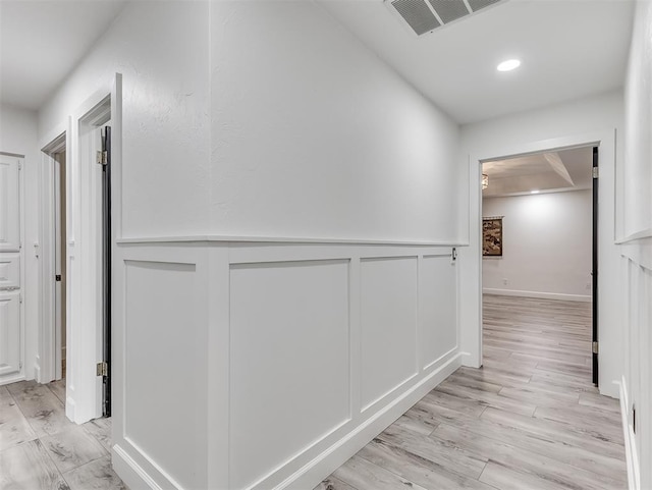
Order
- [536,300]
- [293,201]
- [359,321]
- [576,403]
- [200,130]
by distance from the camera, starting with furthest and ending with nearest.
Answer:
[536,300], [576,403], [359,321], [293,201], [200,130]

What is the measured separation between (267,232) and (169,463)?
1.05 metres

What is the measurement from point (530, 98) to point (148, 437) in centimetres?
349

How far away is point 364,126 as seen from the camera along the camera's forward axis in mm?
2107

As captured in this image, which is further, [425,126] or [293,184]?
[425,126]

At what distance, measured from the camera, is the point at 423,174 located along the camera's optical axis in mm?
2785

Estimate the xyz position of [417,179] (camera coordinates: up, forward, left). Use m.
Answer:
(0.50, 2.70, -0.70)

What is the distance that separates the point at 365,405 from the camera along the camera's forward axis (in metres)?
2.06

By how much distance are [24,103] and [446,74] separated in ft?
11.2

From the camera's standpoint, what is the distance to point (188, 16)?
4.45ft

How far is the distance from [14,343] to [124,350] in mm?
2228

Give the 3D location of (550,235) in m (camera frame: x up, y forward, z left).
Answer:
(0.20, 7.73, -4.97)

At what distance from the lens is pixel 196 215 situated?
1.34 m

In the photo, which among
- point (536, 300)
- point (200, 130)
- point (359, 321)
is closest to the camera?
point (200, 130)

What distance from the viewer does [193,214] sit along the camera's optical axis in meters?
1.35

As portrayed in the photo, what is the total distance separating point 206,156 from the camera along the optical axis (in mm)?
1293

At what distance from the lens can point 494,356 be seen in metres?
3.68

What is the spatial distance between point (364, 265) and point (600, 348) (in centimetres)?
221

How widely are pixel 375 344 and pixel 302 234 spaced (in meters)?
0.93

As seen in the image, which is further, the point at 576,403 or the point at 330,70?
the point at 576,403

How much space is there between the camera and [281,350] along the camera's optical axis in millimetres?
1547

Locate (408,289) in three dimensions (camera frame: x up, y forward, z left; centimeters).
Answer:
(-32, 253, -59)
